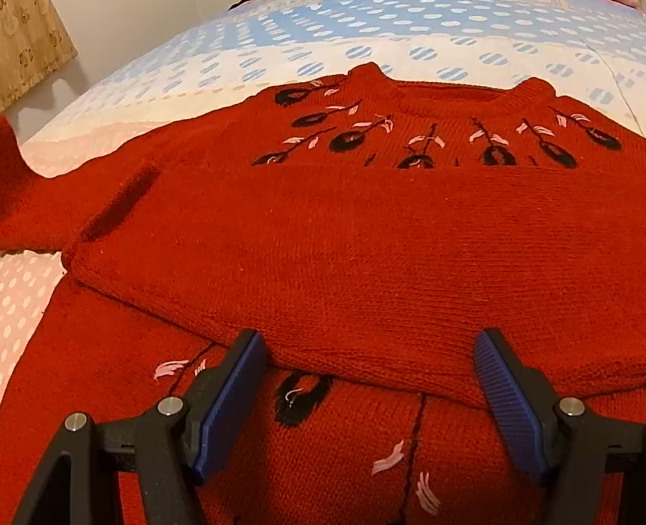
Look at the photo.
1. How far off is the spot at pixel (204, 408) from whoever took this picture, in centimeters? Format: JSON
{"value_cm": 7.8}
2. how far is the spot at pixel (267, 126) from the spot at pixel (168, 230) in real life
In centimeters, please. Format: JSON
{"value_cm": 11.8}
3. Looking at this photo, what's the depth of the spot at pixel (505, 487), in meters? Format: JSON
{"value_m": 0.075}
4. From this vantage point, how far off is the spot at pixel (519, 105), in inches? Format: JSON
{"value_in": 8.2}
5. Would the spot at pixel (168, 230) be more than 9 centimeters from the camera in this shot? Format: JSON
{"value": true}
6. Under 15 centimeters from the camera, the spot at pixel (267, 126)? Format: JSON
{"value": false}
